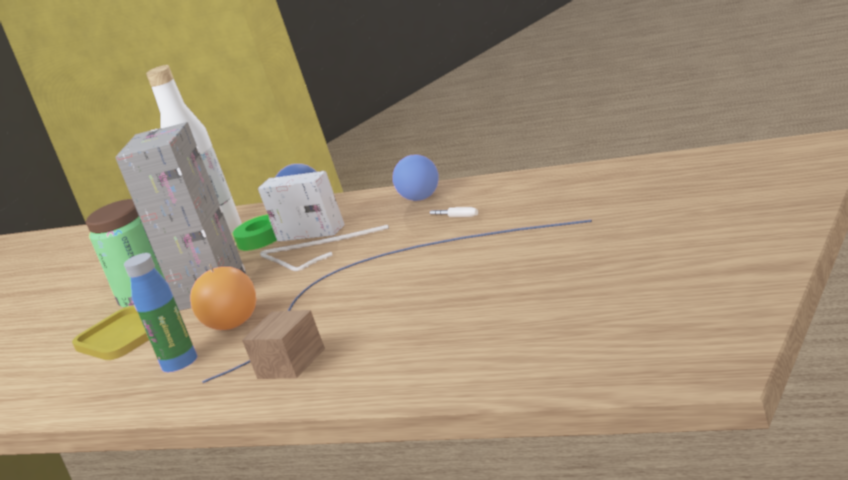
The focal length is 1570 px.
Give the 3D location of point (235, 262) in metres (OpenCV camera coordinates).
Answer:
(-0.226, 0.027, 1.886)

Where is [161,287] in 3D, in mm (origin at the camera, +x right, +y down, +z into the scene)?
(-281, 51, 1683)

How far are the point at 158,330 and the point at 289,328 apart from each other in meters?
0.174

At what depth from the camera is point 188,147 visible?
1.823 m

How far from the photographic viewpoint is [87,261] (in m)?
2.136

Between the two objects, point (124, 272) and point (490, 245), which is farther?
point (124, 272)

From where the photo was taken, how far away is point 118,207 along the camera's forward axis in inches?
74.95

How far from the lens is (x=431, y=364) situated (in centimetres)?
153.5

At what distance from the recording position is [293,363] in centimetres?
159.6

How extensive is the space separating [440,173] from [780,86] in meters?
0.999

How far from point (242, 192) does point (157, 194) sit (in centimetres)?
256.4

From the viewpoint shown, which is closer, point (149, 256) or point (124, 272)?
point (149, 256)

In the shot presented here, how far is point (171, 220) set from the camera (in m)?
1.816

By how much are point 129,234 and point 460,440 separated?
1396mm

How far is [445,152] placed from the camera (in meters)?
4.760

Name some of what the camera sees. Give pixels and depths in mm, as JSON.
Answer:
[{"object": "box", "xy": [301, 206], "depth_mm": 1937}]

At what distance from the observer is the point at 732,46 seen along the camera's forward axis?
4.841 metres

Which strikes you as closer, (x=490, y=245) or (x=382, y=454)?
(x=490, y=245)
